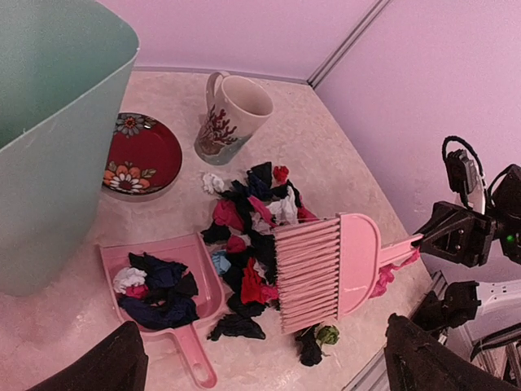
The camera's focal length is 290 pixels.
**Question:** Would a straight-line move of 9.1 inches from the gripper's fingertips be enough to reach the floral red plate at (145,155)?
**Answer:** nope

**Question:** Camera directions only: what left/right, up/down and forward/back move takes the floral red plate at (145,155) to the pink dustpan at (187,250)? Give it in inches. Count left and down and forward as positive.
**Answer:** [-3.2, 5.5, -1.6]

